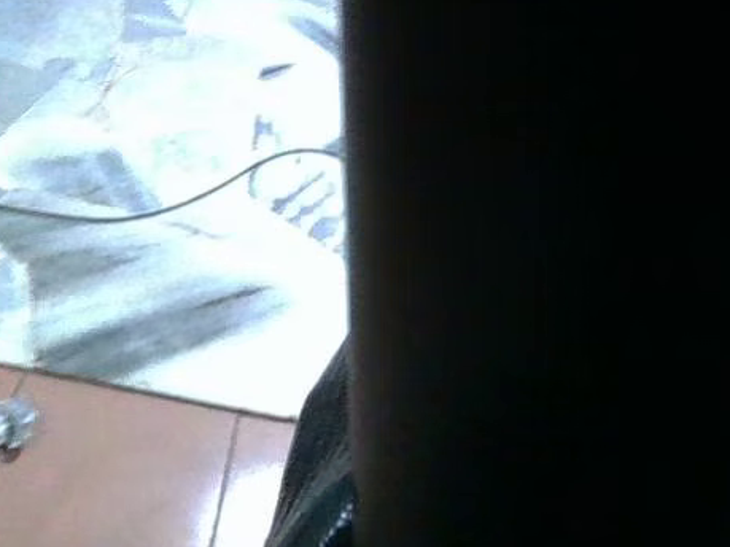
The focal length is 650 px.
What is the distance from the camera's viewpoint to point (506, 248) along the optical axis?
0.062 meters

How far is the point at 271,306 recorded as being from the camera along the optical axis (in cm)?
109.2

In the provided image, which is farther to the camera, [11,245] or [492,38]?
[11,245]

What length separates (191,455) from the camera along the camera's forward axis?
91.0 cm

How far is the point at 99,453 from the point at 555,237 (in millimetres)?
927

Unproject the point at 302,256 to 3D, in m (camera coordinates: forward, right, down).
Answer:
(1.176, -0.109, -0.031)

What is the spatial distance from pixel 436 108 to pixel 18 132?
1.302 meters

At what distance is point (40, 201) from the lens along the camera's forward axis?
3.607 ft

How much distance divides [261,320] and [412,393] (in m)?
1.016

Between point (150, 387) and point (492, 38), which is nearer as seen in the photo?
point (492, 38)

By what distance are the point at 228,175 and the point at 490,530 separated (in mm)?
1228

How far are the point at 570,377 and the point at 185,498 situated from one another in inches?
35.10

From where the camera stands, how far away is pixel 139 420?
0.921m

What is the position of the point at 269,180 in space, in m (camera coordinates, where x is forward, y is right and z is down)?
(1.272, -0.184, -0.182)

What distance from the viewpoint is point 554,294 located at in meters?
0.063

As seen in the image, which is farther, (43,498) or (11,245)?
(11,245)

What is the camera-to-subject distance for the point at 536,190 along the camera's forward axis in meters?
0.059

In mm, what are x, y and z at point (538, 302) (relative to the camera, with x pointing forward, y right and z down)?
(63, 17, 3)

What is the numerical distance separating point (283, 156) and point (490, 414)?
4.251 feet

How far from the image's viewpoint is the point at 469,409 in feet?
0.224

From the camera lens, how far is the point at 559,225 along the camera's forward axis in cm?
6.0

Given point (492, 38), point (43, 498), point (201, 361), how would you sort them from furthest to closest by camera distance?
point (201, 361) → point (43, 498) → point (492, 38)

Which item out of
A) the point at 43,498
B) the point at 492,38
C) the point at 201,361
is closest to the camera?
the point at 492,38
